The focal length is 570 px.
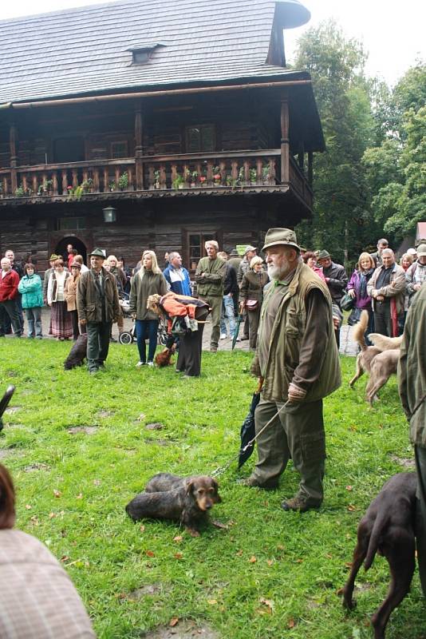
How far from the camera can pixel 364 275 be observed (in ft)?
32.2

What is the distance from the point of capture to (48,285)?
12391 mm

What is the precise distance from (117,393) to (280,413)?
403cm

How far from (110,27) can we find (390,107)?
1857 cm

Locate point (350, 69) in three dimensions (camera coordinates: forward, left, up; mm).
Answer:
(35469, -8619, 15663)

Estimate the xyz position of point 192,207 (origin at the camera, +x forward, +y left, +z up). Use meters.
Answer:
(18.17, 0.65, 3.60)

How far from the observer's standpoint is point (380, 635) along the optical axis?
2928 mm

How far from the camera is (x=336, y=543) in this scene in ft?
13.0

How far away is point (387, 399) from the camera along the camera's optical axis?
7391mm

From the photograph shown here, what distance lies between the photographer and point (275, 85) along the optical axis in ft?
51.0

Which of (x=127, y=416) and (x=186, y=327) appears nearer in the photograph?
(x=127, y=416)

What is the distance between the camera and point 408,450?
18.5ft

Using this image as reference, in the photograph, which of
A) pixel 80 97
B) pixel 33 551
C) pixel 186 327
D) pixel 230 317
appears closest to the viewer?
pixel 33 551

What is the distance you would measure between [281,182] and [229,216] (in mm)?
2446

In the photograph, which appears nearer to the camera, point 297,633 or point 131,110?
point 297,633

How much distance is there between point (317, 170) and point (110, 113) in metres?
17.9

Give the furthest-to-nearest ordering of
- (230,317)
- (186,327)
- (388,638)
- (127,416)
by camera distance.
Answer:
(230,317)
(186,327)
(127,416)
(388,638)

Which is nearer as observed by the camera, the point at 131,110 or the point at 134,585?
the point at 134,585

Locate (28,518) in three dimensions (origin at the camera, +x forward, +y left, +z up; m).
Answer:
(4.41, 1.44, -1.55)

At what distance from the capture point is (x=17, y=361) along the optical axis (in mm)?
10008

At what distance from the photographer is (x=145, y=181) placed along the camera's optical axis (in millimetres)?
17359

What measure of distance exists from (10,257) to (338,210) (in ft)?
80.1

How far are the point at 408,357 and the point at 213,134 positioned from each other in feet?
54.5
